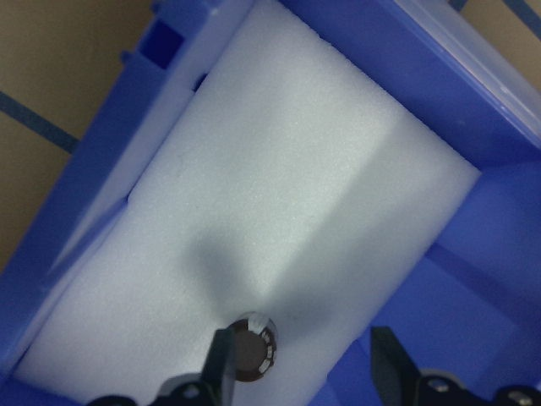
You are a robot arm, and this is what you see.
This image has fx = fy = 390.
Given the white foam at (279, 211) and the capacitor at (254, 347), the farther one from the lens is the white foam.
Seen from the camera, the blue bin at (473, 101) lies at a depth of 197 mm.
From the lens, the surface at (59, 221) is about 143 mm away.
